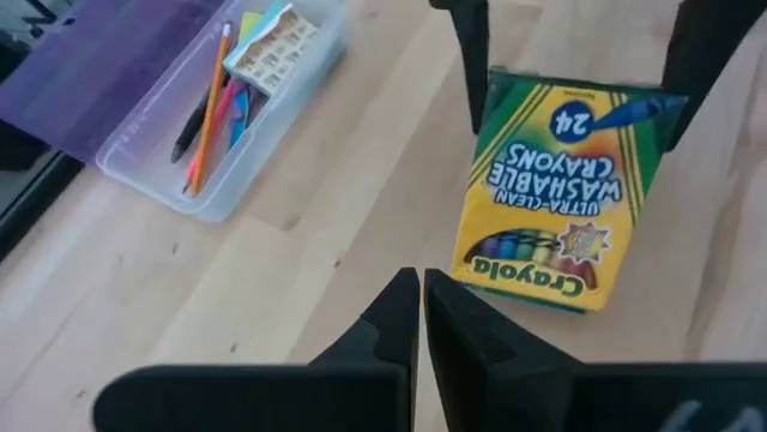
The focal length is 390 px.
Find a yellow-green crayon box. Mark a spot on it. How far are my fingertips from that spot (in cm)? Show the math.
Where the fingertips would meet: at (422, 287), depth: about 11.0 cm
Yellow-green crayon box: at (573, 138), depth: about 15.9 cm
Ahead = object depth - fingertip depth = 15.9 - 11.0 = 4.9 cm
Right of the fingertips: about 6.7 cm
Down from the fingertips: about -5.2 cm
Total distance = sqrt(ahead^2 + right^2 + down^2) = sqrt(4.9^2 + 6.7^2 + (-5.2)^2) = 9.8 cm
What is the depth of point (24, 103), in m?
0.360
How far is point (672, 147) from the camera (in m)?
0.157
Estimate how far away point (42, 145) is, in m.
0.372
